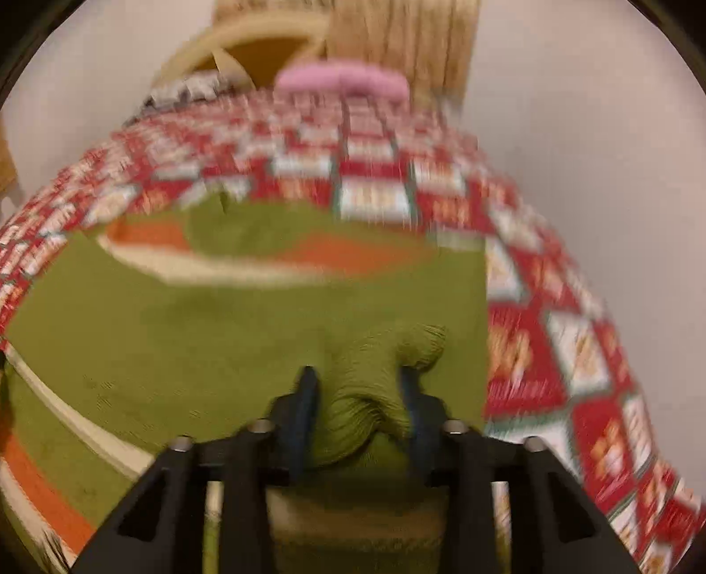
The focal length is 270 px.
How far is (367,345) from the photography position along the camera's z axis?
0.433 feet

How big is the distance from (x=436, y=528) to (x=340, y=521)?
4.7 cm

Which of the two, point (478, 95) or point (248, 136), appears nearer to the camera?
point (248, 136)

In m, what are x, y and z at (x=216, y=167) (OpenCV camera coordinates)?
(-0.188, -0.169, 0.320)

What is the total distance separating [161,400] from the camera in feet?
0.384

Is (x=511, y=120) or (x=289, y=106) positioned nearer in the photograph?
(x=289, y=106)

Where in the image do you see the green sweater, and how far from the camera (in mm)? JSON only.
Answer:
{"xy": [211, 345], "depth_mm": 146}

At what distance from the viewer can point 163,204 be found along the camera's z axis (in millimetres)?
247

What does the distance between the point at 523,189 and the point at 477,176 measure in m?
1.331

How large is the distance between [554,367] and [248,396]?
0.676 ft

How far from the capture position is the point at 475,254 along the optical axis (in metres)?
0.217

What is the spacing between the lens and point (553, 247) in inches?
11.37

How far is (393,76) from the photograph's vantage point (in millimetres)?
827

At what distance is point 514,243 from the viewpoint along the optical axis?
26.6 cm

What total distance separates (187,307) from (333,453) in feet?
0.424

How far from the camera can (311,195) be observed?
0.887 ft

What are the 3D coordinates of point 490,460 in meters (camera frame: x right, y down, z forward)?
(0.038, 0.048, 0.058)

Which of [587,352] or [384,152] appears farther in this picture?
[384,152]
